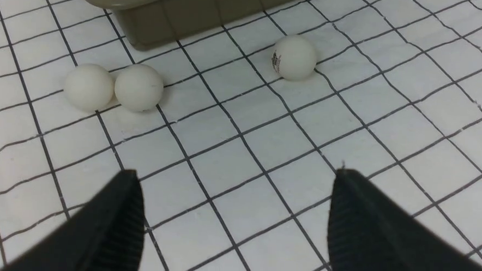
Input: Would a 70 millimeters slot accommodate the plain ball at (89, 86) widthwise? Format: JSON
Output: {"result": true}
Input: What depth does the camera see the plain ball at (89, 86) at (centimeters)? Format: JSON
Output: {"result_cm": 40.7}
